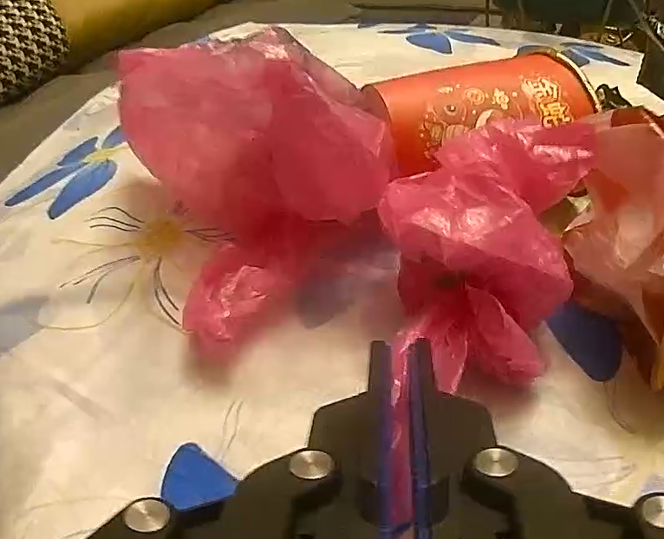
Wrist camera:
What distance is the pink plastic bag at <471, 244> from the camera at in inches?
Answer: around 5.3 inches
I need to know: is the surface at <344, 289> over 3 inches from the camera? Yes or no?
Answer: yes
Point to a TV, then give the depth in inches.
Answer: not in the image
